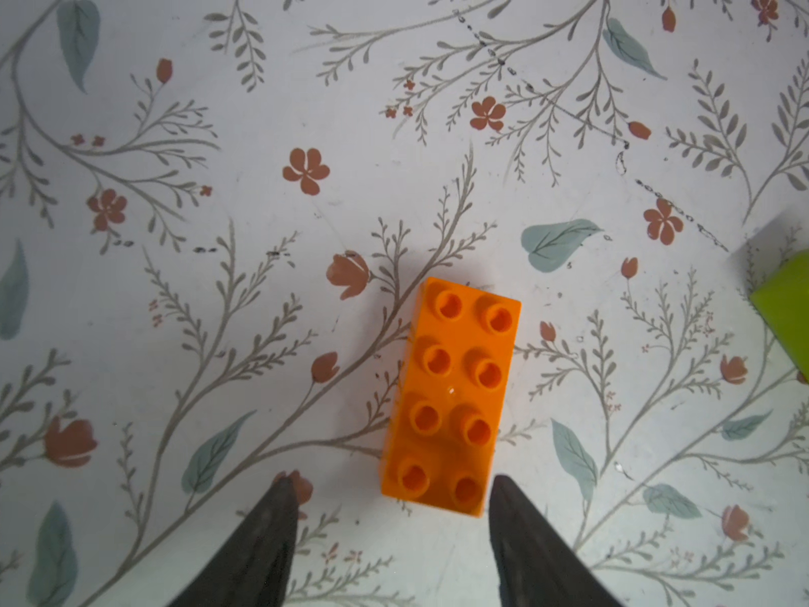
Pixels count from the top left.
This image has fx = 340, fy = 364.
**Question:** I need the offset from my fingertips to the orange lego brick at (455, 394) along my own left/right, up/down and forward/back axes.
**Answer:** Right: 0.017 meters / up: 0.018 meters / forward: 0.017 meters

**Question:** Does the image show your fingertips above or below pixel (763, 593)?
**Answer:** Above

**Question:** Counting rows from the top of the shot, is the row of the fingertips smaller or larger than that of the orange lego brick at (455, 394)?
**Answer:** Larger

